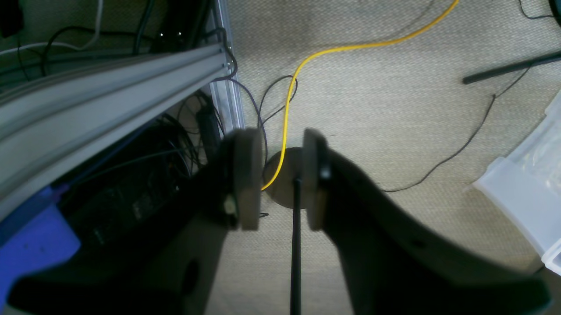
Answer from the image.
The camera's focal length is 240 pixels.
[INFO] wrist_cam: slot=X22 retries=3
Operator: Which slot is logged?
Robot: The logged slot is X22.
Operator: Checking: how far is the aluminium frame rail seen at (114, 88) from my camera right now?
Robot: 8.9 inches
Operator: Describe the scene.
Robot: A dark, blurry gripper reaches in from the bottom, over a greyish-beige surface with a yellow cable and thin black cables on it. On the left are silver rails, a tangle of dark cables and something blue. Something white and crumpled lies at the right edge.
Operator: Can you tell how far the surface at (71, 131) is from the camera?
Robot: 7.2 inches
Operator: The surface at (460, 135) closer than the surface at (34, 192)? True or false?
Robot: False
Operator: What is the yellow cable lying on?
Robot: The yellow cable is lying on a greyish-beige, fabric-like surface.
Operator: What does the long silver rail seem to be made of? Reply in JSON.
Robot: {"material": "metal"}
